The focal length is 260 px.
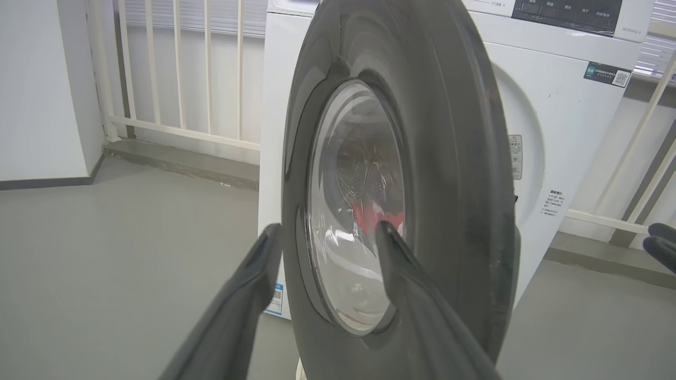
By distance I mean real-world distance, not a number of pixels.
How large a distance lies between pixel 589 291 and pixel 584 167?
0.983m

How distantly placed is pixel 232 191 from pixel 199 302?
816 millimetres

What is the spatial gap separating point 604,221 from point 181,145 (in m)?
2.384

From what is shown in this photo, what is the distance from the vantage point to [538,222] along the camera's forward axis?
0.448m

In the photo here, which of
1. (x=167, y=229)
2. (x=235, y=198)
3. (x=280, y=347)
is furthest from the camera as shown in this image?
(x=235, y=198)

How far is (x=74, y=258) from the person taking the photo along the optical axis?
0.773m

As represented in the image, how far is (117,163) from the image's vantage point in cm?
154.5

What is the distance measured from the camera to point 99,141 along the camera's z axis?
146.7 cm

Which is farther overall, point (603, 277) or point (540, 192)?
point (603, 277)

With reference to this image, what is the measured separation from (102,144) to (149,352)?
1580 millimetres

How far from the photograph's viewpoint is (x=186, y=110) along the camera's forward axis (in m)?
1.457

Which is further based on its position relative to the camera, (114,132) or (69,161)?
(114,132)

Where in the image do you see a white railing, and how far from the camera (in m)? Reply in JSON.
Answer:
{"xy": [179, 69], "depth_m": 1.342}

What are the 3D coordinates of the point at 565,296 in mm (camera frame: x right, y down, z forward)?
(880, 364, 967)

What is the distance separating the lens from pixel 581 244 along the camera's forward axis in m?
1.265

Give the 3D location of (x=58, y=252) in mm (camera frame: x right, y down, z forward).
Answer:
(-898, 160, 783)

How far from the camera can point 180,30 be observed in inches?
50.30

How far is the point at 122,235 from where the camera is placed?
3.036 ft
